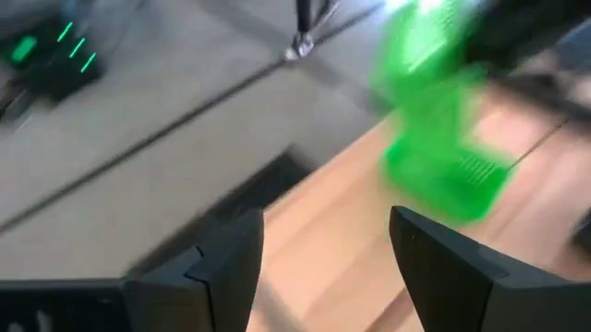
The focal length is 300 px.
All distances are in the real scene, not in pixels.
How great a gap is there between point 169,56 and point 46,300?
2711mm

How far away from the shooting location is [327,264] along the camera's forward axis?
416 mm

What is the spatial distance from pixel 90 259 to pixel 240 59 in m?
1.63

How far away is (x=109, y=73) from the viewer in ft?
7.62

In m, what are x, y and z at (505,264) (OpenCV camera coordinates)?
(0.045, 0.021, 0.064)

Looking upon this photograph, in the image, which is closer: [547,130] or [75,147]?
[547,130]

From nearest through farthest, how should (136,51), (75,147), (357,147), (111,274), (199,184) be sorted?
(357,147), (111,274), (199,184), (75,147), (136,51)

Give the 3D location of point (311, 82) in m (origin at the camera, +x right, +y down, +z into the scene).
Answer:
(0.090, -0.590, 2.040)

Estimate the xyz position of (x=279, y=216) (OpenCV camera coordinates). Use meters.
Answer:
(-0.029, 0.072, 0.456)

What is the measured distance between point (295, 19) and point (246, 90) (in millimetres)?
950

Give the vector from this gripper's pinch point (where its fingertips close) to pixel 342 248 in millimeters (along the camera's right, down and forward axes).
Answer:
(52, 95, 317)

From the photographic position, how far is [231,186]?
1599 millimetres

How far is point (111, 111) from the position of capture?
6.742 feet

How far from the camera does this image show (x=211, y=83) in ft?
7.01

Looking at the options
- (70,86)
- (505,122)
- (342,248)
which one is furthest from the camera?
(70,86)

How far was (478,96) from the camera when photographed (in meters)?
0.66

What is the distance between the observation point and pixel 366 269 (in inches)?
16.17

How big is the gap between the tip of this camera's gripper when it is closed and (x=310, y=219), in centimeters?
34.7

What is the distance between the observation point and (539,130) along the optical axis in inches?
23.25

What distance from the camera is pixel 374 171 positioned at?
496 mm

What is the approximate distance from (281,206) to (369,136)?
0.20 meters

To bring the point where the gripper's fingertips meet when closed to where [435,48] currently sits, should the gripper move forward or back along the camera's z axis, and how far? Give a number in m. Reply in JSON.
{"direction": "forward", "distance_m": 0.178}

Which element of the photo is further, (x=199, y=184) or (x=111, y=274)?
(x=199, y=184)

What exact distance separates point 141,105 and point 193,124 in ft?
1.54

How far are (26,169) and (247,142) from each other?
4.497 feet

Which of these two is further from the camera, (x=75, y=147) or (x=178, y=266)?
(x=75, y=147)

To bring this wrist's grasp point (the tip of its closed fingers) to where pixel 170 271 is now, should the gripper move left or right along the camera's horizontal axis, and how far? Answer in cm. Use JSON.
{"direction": "left", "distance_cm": 3.7}
